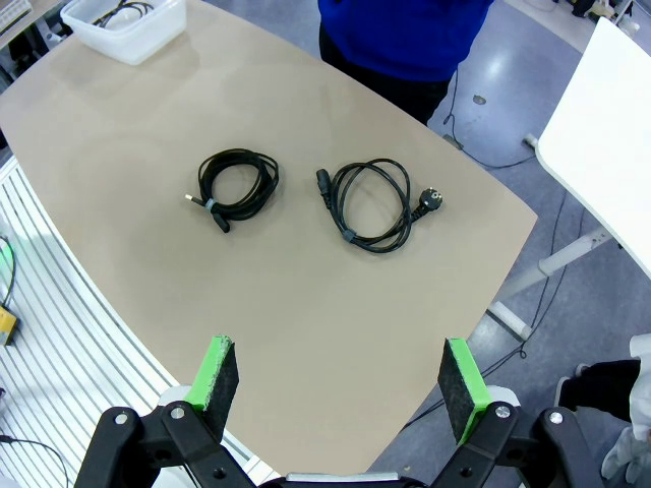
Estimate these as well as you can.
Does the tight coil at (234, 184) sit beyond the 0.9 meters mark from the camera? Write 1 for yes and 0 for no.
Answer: 0
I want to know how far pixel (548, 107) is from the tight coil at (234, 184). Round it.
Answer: My estimate is 2.2 meters.
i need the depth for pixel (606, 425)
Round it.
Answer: 1.3 meters from the camera.
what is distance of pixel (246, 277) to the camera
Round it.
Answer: It's about 0.5 meters away.
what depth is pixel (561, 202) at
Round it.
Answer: The camera is 1.7 meters from pixel (561, 202).
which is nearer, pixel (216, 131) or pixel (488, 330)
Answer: Should be pixel (216, 131).
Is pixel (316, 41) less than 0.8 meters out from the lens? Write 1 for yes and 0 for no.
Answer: 0
